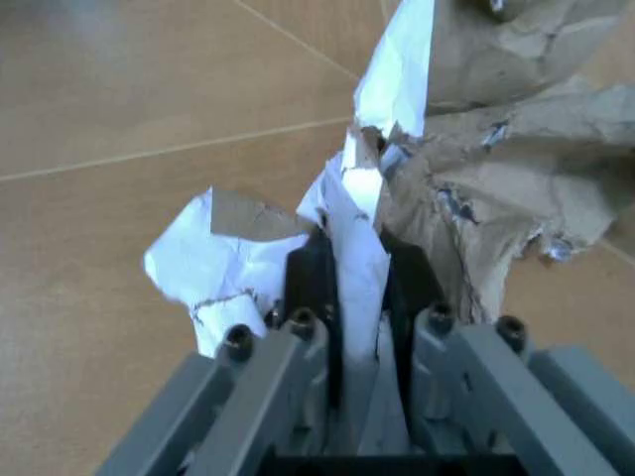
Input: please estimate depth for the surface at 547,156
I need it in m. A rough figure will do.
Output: 0.14 m
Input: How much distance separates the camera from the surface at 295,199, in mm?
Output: 161 mm
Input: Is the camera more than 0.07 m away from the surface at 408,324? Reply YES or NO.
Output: YES
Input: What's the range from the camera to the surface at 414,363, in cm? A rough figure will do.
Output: 9 cm
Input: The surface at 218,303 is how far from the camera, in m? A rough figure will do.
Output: 0.13 m
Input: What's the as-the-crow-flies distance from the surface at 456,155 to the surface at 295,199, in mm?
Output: 75 mm
